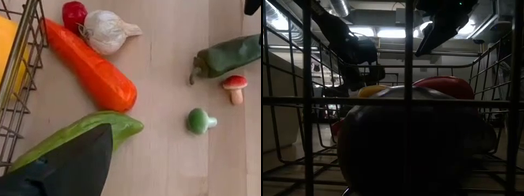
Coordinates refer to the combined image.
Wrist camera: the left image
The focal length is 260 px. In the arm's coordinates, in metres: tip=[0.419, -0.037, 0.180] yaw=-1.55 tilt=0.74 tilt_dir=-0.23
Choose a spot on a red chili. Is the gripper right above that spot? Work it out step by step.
Red chili: pixel (73, 12)
Going straight down, the gripper lands at: (141, 169)
Error right in the picture ≈ -0.086 m
Error up in the picture ≈ 0.163 m
Picture right, in the arm's axes = (cos(yaw), sin(yaw)) = (cos(-1.55), sin(-1.55)) = (0.021, -1.000)
Picture up, in the arm's axes = (-sin(yaw), cos(yaw)) = (1.000, 0.021)
Move = error right × picture right + error up × picture up = -0.086 × (0.021, -1.000) + 0.163 × (1.000, 0.021) = (0.161, 0.089) m
Goal = tip + move = (0.419, -0.037) + (0.161, 0.089) = (0.580, 0.052) m
Distance to move = √(0.161² + 0.089²) = 0.184 m
Lined up (within 0.02 m)? 0.184 ≥ 0.02, so no
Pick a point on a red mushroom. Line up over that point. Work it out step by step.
Red mushroom: pixel (235, 87)
Going straight down, the gripper lands at: (141, 169)
Error right in the picture ≈ 0.106 m
Error up in the picture ≈ 0.096 m
Picture right, in the arm's axes = (cos(yaw), sin(yaw)) = (cos(-1.55), sin(-1.55)) = (0.021, -1.000)
Picture up, in the arm's axes = (-sin(yaw), cos(yaw)) = (1.000, 0.021)
Move = error right × picture right + error up × picture up = 0.106 × (0.021, -1.000) + 0.096 × (1.000, 0.021) = (0.098, -0.104) m
Goal = tip + move = (0.419, -0.037) + (0.098, -0.104) = (0.517, -0.141) m
Distance to move = √(0.098² + (-0.104)²) = 0.143 m
Lined up before the move (within 0.02 m)? 0.143 ≥ 0.02, so no
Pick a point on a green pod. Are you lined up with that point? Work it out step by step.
Green pod: pixel (120, 125)
Going straight down, the gripper lands at: (141, 169)
Error right in the picture ≈ -0.026 m
Error up in the picture ≈ 0.039 m
Picture right, in the arm's axes = (cos(yaw), sin(yaw)) = (cos(-1.55), sin(-1.55)) = (0.021, -1.000)
Picture up, in the arm's axes = (-sin(yaw), cos(yaw)) = (1.000, 0.021)
Move = error right × picture right + error up × picture up = -0.026 × (0.021, -1.000) + 0.039 × (1.000, 0.021) = (0.038, 0.027) m
Goal = tip + move = (0.419, -0.037) + (0.038, 0.027) = (0.457, -0.010) m
Distance to move = √(0.038² + 0.027²) = 0.047 m
Lined up (within 0.02 m)? 0.047 ≥ 0.02, so no
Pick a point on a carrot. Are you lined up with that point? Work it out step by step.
Carrot: pixel (92, 68)
Going straight down, the gripper lands at: (141, 169)
Error right in the picture ≈ -0.059 m
Error up in the picture ≈ 0.097 m
Picture right, in the arm's axes = (cos(yaw), sin(yaw)) = (cos(-1.55), sin(-1.55)) = (0.021, -1.000)
Picture up, in the arm's axes = (-sin(yaw), cos(yaw)) = (1.000, 0.021)
Move = error right × picture right + error up × picture up = -0.059 × (0.021, -1.000) + 0.097 × (1.000, 0.021) = (0.096, 0.061) m
Goal = tip + move = (0.419, -0.037) + (0.096, 0.061) = (0.515, 0.024) m
Distance to move = √(0.096² + 0.061²) = 0.114 m
Lined up (within 0.02 m)? 0.114 ≥ 0.02, so no
